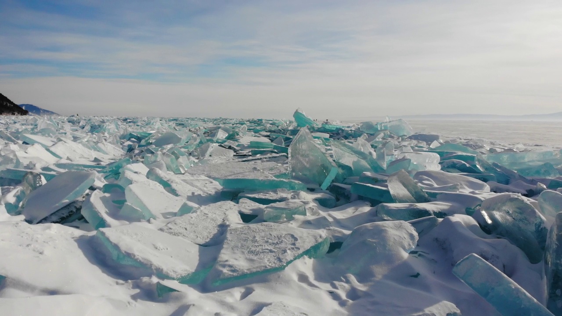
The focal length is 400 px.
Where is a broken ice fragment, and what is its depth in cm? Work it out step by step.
Location: (264, 249)
Endpoints: (214, 264), (325, 235)
Apparent size = sqrt((325 - 214)**2 + (264 - 235)**2) = 115 px
Physical size ~ 85.5 cm
Depth = focal length * physical size / apparent size = 400 * 85.5 / 115 = 297.4 cm
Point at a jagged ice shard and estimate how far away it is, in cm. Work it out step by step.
Location: (515, 223)
Endpoints: (484, 200), (544, 245)
Apparent size = sqrt((544 - 484)**2 + (245 - 200)**2) = 75 px
Physical size ~ 61.1 cm
Depth = focal length * physical size / apparent size = 400 * 61.1 / 75 = 325.9 cm
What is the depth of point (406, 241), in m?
3.067
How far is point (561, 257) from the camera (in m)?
2.468
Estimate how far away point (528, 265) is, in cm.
289.1
